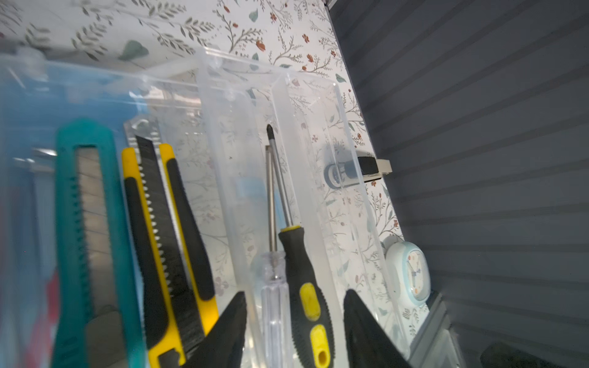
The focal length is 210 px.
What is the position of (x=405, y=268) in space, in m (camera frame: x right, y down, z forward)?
(0.190, 0.135, 0.355)

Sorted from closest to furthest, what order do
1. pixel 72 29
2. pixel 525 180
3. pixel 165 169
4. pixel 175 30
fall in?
1. pixel 165 169
2. pixel 72 29
3. pixel 175 30
4. pixel 525 180

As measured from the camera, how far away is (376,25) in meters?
0.461

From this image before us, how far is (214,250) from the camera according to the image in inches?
8.73

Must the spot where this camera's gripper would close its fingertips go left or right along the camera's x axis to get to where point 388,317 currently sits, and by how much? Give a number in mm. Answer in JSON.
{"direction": "right", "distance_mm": 161}

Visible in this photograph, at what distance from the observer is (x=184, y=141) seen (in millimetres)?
227

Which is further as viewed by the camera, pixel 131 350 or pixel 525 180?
pixel 525 180

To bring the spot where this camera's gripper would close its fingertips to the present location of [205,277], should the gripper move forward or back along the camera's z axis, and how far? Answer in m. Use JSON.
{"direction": "forward", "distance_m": 0.034}

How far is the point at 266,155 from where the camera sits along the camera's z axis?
150 mm

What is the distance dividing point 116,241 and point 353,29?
1.952 ft

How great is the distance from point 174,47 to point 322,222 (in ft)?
0.943

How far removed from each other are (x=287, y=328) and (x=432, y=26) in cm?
51.3

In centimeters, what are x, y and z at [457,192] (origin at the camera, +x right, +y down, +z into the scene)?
(32.3, 1.5, 40.8)

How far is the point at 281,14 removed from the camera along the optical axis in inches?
14.54

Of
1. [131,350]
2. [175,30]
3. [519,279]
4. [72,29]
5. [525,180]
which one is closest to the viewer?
[131,350]

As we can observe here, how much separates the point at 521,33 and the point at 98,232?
0.537 metres

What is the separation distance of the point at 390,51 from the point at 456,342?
0.626 meters

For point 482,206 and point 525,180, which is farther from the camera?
point 482,206

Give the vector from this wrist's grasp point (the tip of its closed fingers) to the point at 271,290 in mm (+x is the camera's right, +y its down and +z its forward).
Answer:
(-14, 9, 32)

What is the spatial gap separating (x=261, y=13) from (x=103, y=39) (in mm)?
232

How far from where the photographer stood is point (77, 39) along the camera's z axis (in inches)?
7.58

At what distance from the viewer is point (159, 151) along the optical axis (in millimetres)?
135

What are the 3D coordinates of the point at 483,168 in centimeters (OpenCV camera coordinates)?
(34.0, -2.7, 37.0)

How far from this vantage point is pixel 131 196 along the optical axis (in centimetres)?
12.1

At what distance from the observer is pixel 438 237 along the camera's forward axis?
453 millimetres

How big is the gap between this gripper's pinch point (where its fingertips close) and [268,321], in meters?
0.040

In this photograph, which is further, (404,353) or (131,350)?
(404,353)
